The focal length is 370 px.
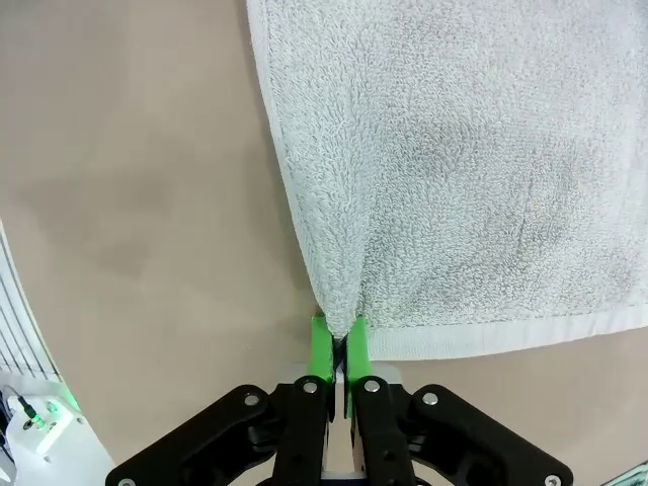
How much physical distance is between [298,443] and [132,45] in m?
0.150

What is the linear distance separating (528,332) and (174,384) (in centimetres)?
18.0

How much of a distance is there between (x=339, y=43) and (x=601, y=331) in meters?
0.181

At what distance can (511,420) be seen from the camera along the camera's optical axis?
0.186 m

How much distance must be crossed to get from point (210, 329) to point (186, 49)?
0.398 feet

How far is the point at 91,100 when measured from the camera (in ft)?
0.403

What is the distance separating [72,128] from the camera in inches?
5.00

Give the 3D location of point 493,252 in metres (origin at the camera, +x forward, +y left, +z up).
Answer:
(0.132, -0.065, -0.001)

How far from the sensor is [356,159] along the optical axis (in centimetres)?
12.0

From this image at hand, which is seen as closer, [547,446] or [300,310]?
[300,310]

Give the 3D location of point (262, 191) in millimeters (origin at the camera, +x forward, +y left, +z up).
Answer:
(137, 24, 23)

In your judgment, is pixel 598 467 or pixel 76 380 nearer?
pixel 76 380

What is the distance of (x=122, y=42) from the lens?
0.373ft

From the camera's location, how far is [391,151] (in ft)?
0.391

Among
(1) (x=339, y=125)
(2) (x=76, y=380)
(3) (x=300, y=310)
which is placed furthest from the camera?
(2) (x=76, y=380)

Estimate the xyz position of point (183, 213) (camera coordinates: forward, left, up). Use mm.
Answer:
(142, 58, 15)

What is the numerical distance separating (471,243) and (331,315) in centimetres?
5.9

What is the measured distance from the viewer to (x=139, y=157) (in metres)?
0.133

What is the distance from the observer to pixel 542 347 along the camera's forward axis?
165 millimetres

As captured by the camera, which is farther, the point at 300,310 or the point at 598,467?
the point at 598,467

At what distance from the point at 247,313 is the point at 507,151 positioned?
12.5 centimetres

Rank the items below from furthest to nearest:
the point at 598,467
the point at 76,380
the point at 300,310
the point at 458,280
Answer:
the point at 598,467 > the point at 76,380 > the point at 300,310 > the point at 458,280

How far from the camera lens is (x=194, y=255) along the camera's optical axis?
5.86 inches
